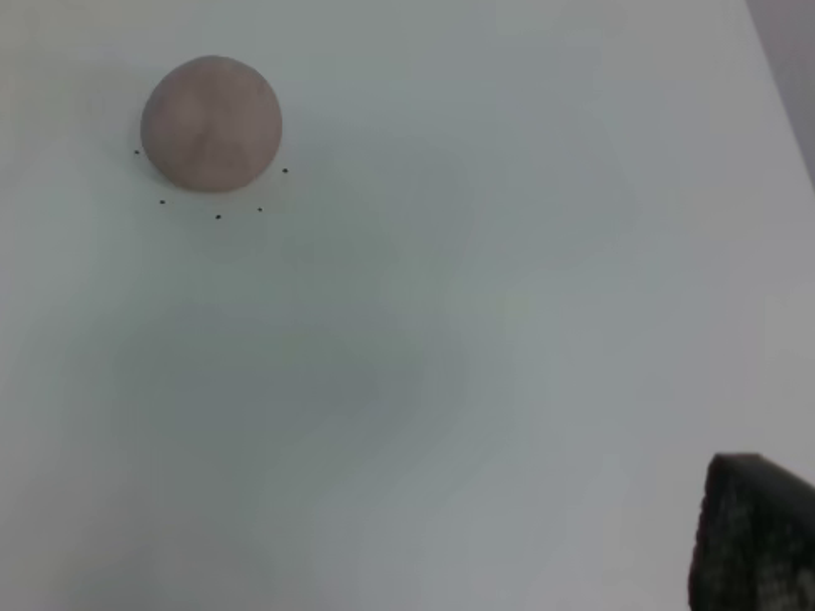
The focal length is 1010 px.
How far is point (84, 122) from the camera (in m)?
0.514
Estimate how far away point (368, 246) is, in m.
0.469
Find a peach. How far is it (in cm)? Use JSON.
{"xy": [212, 122], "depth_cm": 46.4}
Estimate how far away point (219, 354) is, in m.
0.427
